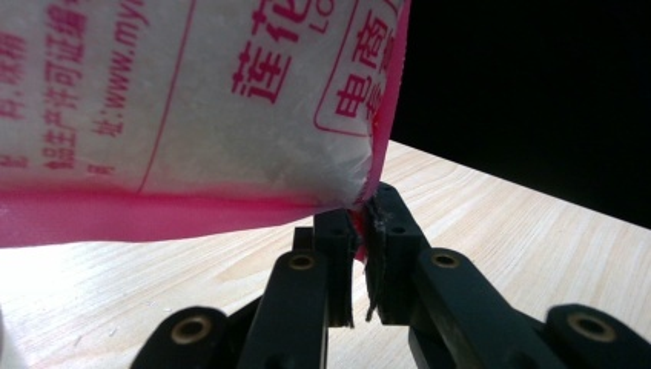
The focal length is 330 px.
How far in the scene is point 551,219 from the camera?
0.262m

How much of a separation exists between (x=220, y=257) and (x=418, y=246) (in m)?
0.155

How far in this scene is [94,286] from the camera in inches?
6.99

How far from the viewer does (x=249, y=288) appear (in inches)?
7.23

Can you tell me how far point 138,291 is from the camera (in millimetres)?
177

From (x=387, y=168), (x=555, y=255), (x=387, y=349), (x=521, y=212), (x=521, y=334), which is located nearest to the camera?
(x=521, y=334)

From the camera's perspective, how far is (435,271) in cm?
6.8

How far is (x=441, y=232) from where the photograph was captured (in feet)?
0.780

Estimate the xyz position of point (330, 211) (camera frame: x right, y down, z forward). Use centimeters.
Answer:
(0.2, 0.8, 9.2)

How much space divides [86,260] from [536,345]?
0.743ft

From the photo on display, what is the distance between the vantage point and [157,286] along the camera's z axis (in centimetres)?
18.1

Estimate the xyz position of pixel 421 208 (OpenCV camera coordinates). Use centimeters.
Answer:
(7.8, 2.0, 26.6)

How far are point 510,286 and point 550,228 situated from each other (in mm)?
88

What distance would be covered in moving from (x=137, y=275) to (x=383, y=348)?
13.9 centimetres

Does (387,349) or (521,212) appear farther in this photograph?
(521,212)

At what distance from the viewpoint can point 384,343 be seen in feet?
0.515

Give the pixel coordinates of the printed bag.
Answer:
(192, 100)

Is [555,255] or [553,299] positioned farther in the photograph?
[555,255]
